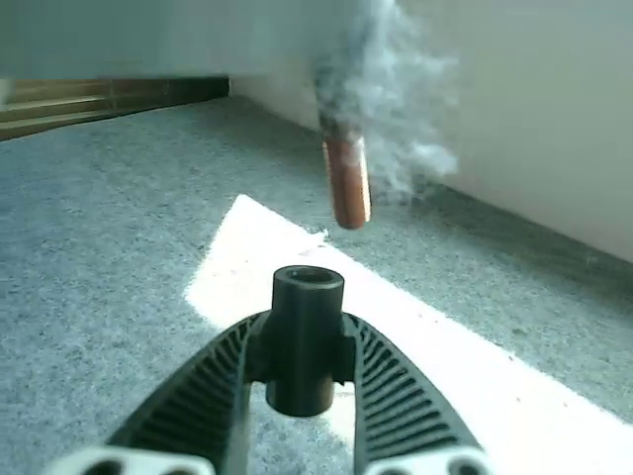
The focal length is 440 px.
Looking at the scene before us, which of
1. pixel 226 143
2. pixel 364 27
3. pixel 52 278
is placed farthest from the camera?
pixel 226 143

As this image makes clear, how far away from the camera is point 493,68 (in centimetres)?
46.0

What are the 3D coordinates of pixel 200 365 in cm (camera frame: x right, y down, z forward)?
(-2.7, 2.8, 9.6)

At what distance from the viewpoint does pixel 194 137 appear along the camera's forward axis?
0.61 metres

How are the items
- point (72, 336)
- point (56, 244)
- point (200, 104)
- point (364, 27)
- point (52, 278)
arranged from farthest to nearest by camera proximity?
point (200, 104) → point (56, 244) → point (52, 278) → point (72, 336) → point (364, 27)

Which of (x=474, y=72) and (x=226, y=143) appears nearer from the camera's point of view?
(x=474, y=72)

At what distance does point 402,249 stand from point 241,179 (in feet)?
0.69

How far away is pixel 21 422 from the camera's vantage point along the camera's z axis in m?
0.25

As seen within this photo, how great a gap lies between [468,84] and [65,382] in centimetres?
45.7

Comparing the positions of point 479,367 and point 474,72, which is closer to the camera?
point 479,367

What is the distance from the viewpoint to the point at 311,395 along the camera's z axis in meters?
0.11

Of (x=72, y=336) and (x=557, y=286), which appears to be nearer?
(x=72, y=336)

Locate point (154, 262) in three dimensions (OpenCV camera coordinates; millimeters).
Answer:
(-148, 22, 381)

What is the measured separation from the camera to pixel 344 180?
0.11 meters

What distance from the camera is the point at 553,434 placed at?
27.4 cm

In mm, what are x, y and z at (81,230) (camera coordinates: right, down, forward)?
(-227, -7, 413)

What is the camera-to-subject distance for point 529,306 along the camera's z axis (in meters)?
0.37

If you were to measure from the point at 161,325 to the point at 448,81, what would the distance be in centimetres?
39.1

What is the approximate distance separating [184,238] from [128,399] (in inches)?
6.78

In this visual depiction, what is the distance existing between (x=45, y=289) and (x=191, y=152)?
0.28 m

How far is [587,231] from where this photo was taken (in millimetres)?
458

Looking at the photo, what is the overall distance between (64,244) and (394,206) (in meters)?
0.32

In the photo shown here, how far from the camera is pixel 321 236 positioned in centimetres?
43.5
